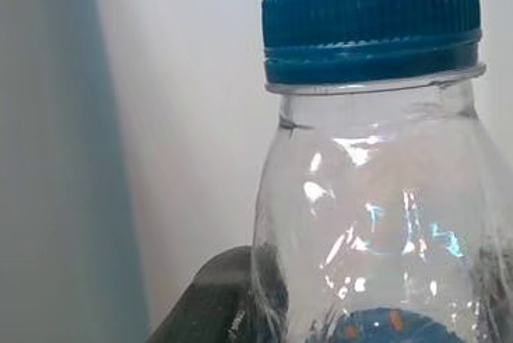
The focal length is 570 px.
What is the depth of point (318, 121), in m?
0.074
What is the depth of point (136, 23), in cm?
13.3
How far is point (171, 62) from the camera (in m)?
0.134
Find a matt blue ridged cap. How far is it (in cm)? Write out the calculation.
Location: (366, 28)
Edges: (265, 36), (479, 21)
Apparent size = sqrt((479 - 265)^2 + (36 - 21)^2) = 215 px
Actual size ≈ 2.7 cm
Distance from the camera = focal length * actual size / apparent size = 570 * 2.7 / 215 = 7.2 cm
